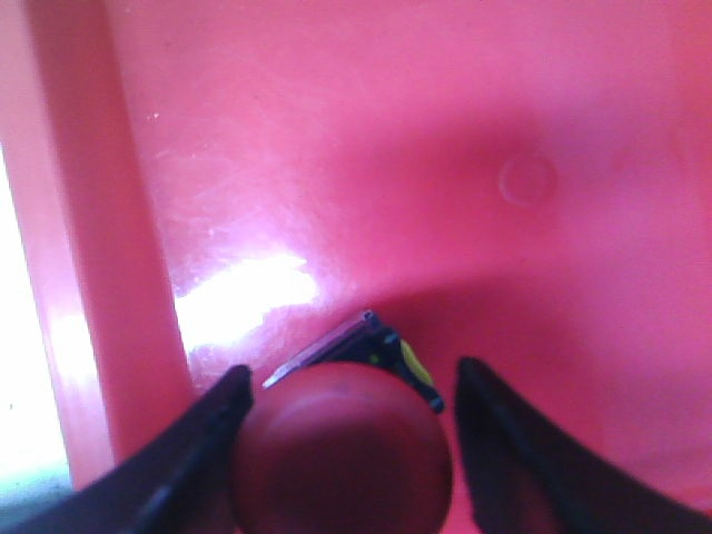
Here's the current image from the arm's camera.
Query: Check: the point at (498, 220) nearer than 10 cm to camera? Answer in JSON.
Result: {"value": false}
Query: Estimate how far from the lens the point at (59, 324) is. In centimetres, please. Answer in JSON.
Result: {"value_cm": 13.8}
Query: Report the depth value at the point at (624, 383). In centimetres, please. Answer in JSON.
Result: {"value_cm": 16.8}
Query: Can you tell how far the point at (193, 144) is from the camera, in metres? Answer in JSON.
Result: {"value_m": 0.167}
